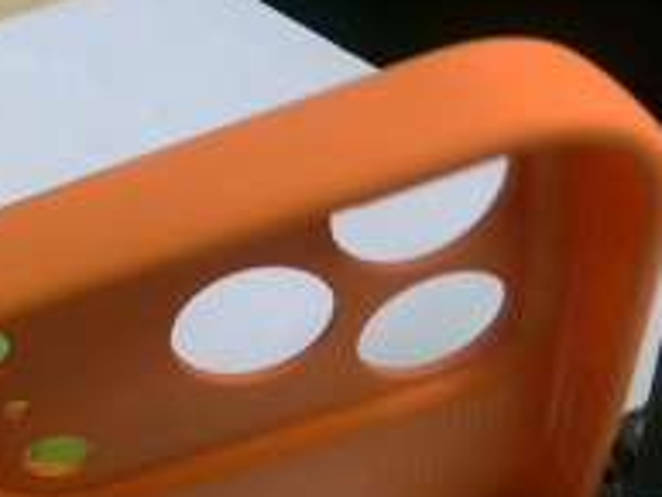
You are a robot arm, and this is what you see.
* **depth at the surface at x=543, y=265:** 6.9 cm.
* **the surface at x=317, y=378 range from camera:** 7.2 cm.
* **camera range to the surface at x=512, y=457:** 9.1 cm.
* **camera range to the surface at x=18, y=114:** 32.6 cm.
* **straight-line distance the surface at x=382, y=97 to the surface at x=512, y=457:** 5.3 cm.
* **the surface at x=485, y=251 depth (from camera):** 7.4 cm.
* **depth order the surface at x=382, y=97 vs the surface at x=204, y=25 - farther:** The surface at x=204, y=25.
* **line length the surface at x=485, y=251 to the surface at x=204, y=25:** 39.7 cm.
